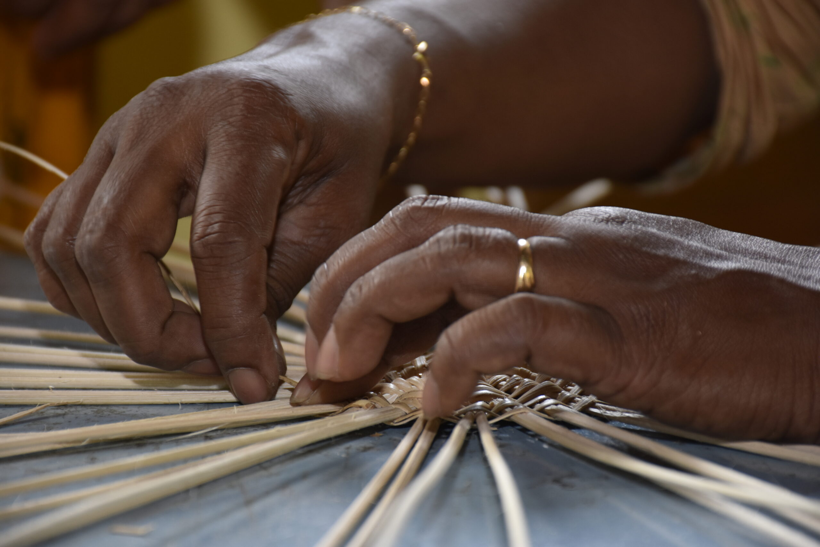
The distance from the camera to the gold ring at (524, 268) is 0.264m.
